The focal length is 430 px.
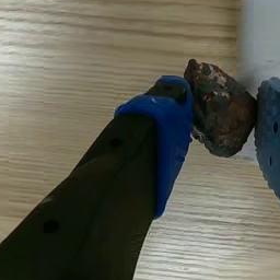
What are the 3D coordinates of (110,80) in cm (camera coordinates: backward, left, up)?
(-14.4, 0.9, 2.0)

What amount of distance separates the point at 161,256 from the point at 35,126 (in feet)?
0.260

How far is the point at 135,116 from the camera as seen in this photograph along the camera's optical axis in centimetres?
11.2

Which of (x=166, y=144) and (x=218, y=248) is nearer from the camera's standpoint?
(x=166, y=144)

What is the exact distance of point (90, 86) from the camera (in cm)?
14.8

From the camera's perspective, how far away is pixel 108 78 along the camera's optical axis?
14.4 centimetres

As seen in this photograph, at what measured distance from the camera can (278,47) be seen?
11.0cm

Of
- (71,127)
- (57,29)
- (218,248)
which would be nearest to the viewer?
(57,29)

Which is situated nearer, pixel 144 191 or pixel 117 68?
pixel 144 191

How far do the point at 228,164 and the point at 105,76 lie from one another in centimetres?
5.4

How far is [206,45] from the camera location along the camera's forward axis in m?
0.128

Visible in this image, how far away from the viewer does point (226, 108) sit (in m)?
0.128

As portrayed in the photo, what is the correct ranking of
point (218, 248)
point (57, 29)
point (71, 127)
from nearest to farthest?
1. point (57, 29)
2. point (71, 127)
3. point (218, 248)

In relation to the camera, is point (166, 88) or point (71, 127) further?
point (71, 127)

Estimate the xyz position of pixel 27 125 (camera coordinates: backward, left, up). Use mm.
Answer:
(-165, 41, 6)

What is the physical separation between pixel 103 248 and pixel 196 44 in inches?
2.74

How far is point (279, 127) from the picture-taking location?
12.0 centimetres

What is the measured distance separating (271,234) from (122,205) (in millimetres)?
96

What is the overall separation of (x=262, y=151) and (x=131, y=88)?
1.87 inches

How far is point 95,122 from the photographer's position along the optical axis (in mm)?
156

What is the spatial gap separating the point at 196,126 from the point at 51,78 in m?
0.052

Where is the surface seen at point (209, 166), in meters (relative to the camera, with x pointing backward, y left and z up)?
(-0.156, -0.025, -0.010)

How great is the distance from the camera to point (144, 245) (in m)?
0.190
